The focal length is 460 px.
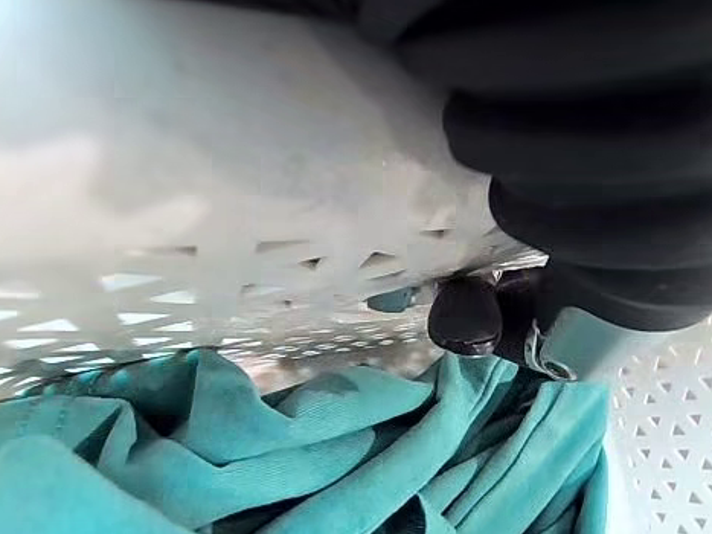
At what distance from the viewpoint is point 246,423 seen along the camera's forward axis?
0.410 feet

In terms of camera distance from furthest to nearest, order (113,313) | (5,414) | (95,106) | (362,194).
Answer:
(5,414), (113,313), (362,194), (95,106)

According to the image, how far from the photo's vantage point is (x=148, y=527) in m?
0.101

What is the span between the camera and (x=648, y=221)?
0.055 m

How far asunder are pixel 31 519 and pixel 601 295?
111mm

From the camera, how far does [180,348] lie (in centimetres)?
12.8

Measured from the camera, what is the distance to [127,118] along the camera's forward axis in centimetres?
5.4

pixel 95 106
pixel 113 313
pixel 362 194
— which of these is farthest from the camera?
pixel 113 313

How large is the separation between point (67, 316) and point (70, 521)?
3.9cm

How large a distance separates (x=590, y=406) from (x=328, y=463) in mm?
98

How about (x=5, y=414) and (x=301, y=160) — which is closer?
(x=301, y=160)

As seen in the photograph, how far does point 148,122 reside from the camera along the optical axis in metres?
0.055

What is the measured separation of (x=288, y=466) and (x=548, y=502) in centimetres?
9.6

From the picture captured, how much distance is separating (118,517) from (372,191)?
8.4 centimetres

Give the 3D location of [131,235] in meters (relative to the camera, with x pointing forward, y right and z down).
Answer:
(0.072, -0.032, -0.004)

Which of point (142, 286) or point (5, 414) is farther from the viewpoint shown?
point (5, 414)

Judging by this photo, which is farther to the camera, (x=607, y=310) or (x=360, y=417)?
(x=360, y=417)

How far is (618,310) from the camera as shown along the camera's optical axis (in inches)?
3.00

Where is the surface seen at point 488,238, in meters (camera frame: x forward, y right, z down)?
(0.092, 0.027, -0.006)

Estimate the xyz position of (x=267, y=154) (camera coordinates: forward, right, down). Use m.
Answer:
(0.064, -0.011, -0.015)

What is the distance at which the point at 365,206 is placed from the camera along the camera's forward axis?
7.8 cm

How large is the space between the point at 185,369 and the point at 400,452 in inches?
2.59

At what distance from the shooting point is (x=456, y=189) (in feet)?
0.251
